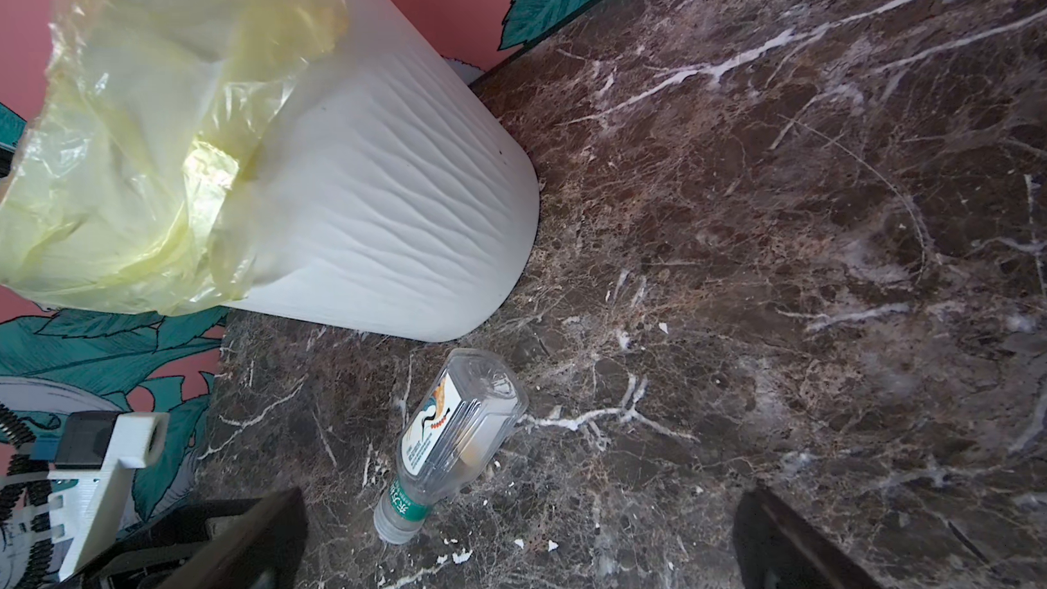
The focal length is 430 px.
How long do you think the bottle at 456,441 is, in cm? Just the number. 16.7
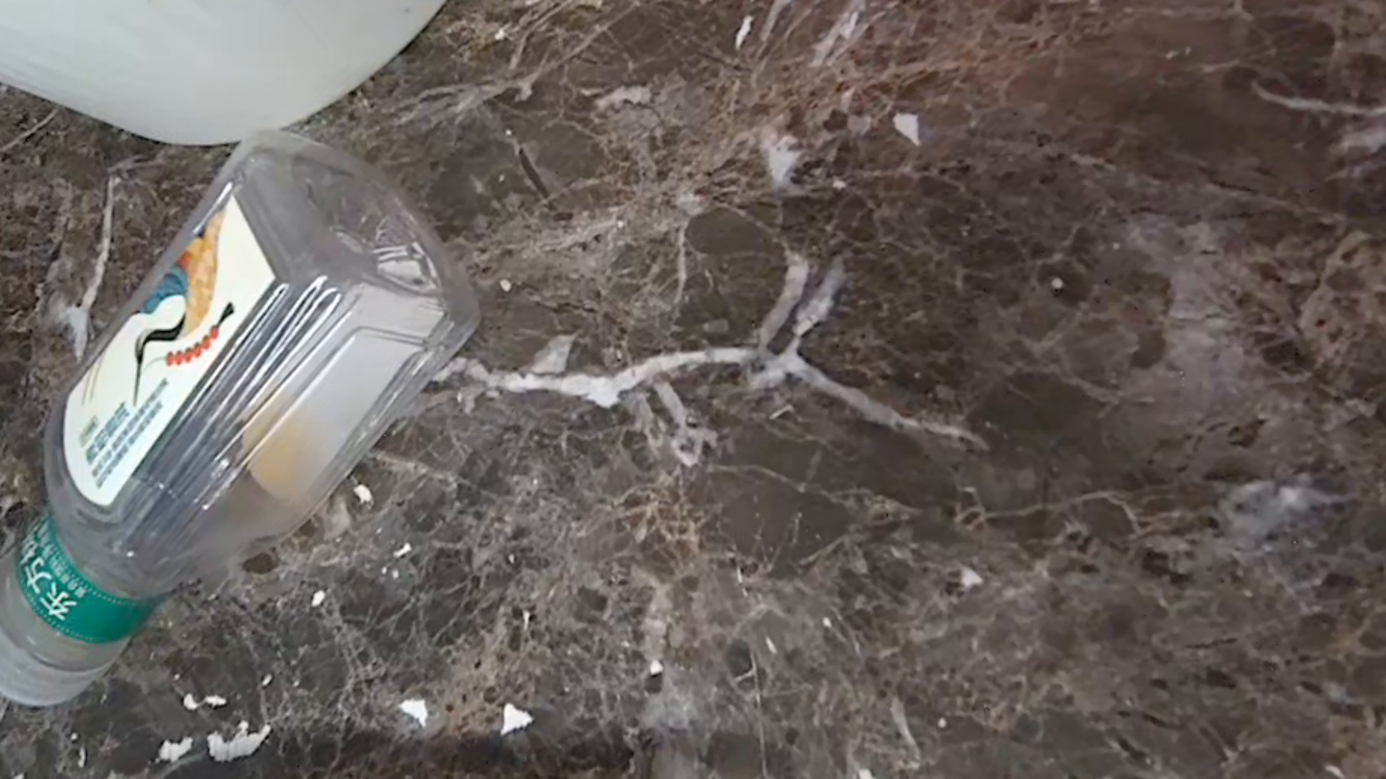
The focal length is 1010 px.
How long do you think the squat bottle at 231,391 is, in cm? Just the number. 16.5
